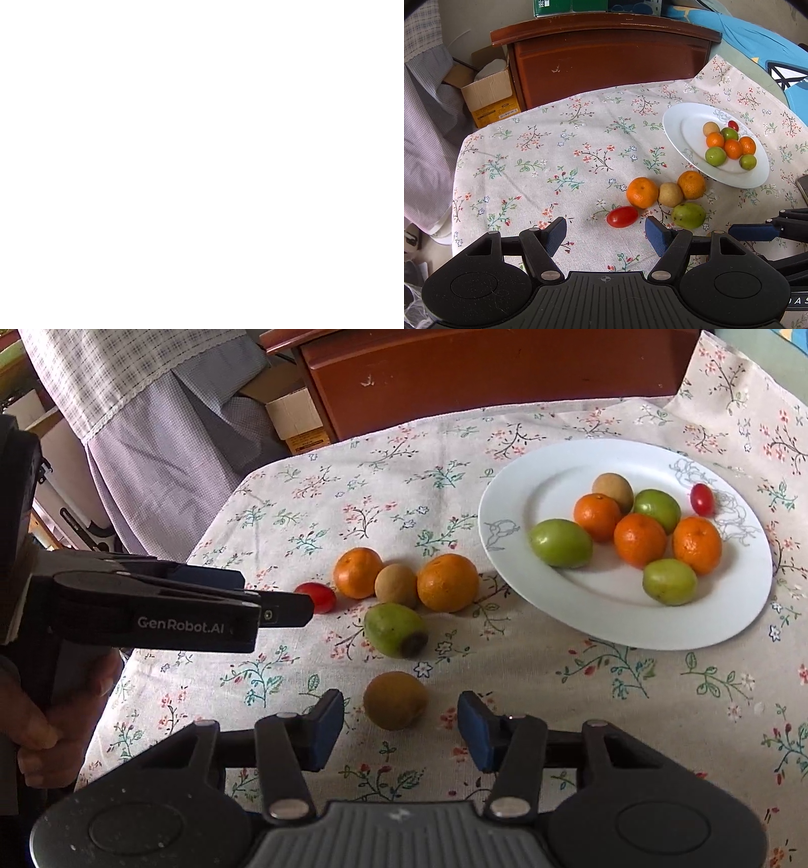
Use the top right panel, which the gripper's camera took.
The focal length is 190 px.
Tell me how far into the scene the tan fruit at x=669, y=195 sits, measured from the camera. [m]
0.186m
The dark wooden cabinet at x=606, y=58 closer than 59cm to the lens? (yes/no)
yes
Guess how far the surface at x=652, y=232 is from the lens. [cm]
12.8cm
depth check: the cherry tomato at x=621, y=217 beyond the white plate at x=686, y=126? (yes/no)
no
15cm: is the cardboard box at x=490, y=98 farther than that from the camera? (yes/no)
yes
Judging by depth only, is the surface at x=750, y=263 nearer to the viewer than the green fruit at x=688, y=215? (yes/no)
yes
